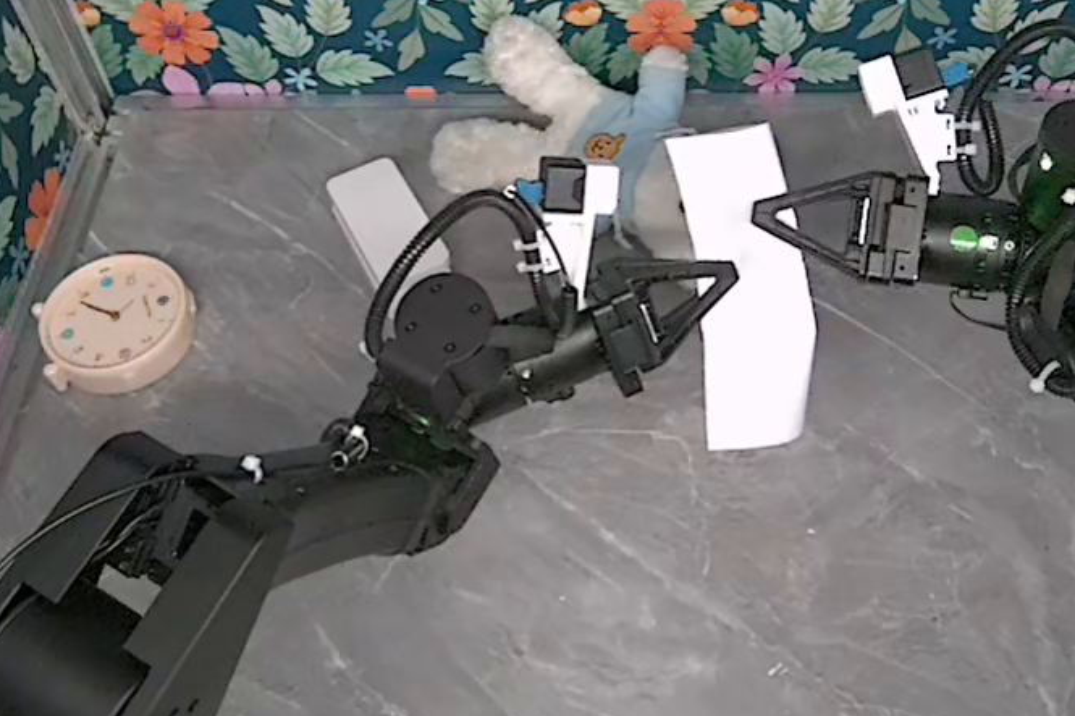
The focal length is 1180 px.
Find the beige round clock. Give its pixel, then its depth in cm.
(110, 322), 102.4 cm
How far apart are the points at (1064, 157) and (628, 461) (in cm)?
47.5
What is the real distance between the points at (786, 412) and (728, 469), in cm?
21.0
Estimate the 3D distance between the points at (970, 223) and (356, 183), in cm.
59.9
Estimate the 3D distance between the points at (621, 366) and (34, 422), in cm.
58.6
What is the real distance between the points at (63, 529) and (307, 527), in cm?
10.6
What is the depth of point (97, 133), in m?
1.243
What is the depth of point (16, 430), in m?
1.008
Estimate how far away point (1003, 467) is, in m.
0.968
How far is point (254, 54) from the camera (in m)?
1.215
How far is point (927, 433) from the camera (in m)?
0.990
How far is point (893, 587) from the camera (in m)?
0.905
